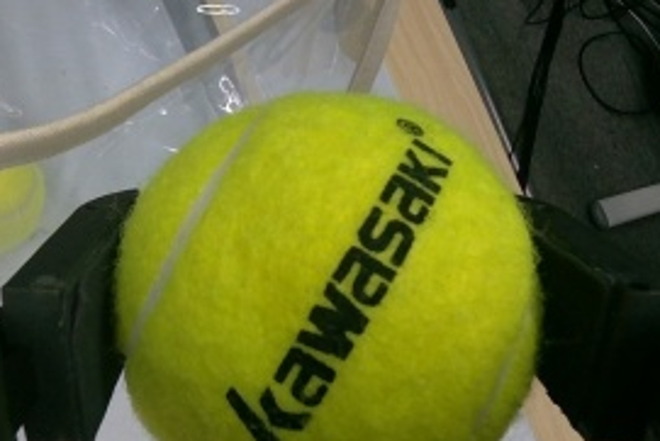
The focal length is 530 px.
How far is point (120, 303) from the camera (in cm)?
7.7
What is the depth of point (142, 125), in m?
0.345
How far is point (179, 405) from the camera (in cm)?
7.0
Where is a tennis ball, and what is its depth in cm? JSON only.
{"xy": [330, 286], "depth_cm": 6.4}
